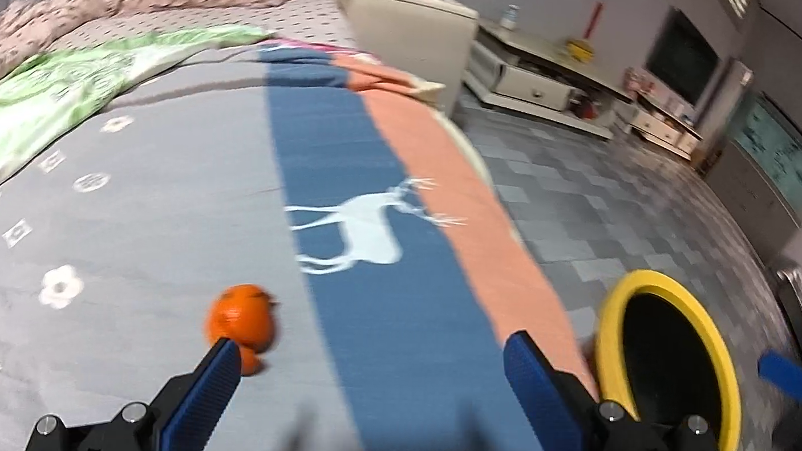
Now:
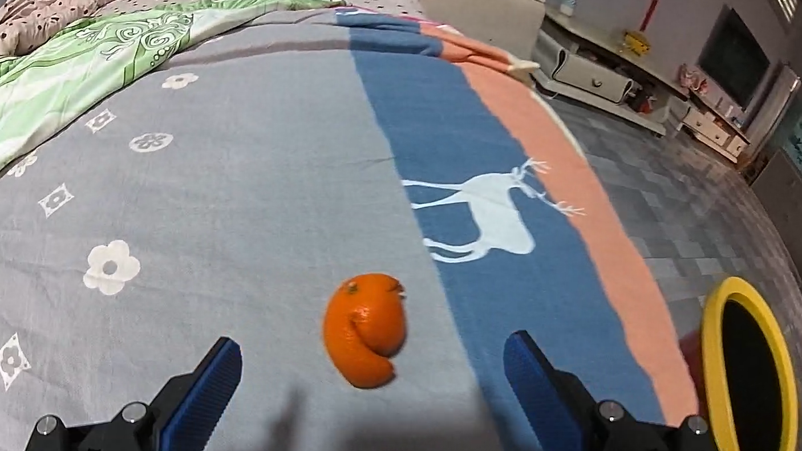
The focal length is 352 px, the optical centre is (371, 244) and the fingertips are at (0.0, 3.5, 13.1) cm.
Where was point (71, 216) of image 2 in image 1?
[29, 246]
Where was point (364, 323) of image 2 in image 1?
[232, 322]
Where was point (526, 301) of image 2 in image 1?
[385, 304]
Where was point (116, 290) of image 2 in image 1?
[64, 305]
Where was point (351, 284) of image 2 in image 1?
[226, 293]
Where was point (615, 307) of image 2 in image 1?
[485, 306]
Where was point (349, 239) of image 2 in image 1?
[239, 258]
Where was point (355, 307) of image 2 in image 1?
[226, 309]
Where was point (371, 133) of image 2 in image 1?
[268, 165]
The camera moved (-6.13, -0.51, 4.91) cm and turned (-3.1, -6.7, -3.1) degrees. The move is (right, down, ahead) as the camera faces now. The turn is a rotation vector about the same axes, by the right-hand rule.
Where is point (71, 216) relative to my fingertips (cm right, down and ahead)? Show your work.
In image 1: (29, 246)
Lens distortion: too large to triangulate
Depth ≈ 21.0 cm
Right of the camera ≈ -24.9 cm
Down from the camera ≈ -2.3 cm
From the fingertips = (right, down, depth) − fingertips = (-24.9, -2.3, 21.0) − (0.0, 3.5, 13.1) = (-24.9, -5.8, 7.9) cm
Between the fingers? no
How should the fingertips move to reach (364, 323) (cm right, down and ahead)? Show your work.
In image 1: (232, 322)
Lens distortion: too large to triangulate
Depth ≈ 16.7 cm
Right of the camera ≈ -0.3 cm
Down from the camera ≈ 3.9 cm
From the fingertips = (right, down, depth) − fingertips = (-0.3, 3.9, 16.7) − (0.0, 3.5, 13.1) = (-0.3, 0.4, 3.6) cm
Between the fingers? no
